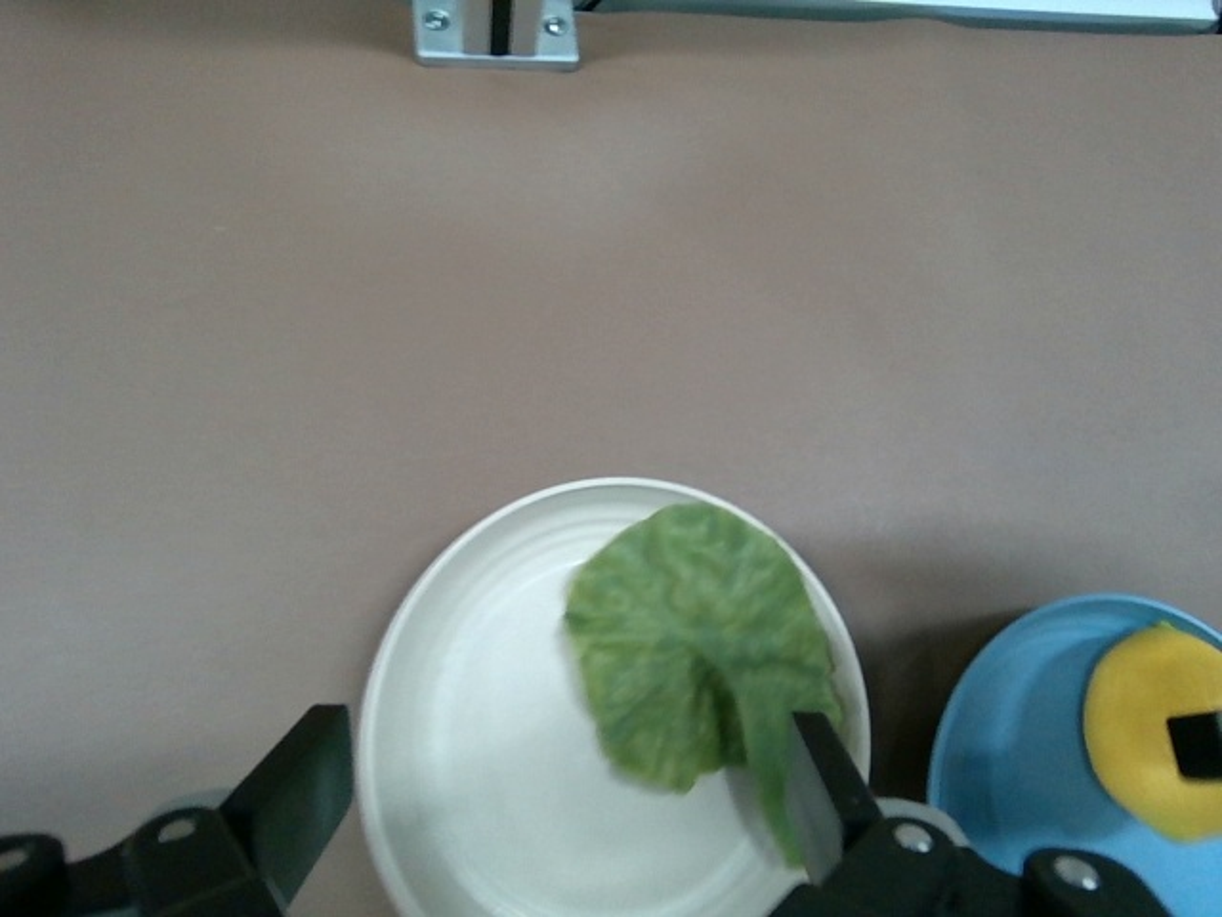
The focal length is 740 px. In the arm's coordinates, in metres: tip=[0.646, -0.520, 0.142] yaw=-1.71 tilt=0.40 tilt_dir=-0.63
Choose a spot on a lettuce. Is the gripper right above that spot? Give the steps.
Lettuce: at (705, 646)
Spot straight below the gripper: (525, 713)
Gap right in the image ≈ 0.073 m
Gap up in the image ≈ 0.025 m
Image right, in the arm's axes = (cos(yaw), sin(yaw)) = (cos(-1.71), sin(-1.71)) = (-0.139, -0.990)
Image up, in the arm's axes = (-sin(yaw), cos(yaw)) = (0.990, -0.139)
Move = gap right × image right + gap up × image up = 0.073 × (-0.139, -0.990) + 0.025 × (0.990, -0.139) = (0.015, -0.076) m
Target = tip + move = (0.646, -0.520) + (0.015, -0.076) = (0.661, -0.596) m
Length of the move = √(0.015² + (-0.076)²) = 0.077 m
Lined up (within 0.02 m)? 0.077 ≥ 0.02, so no
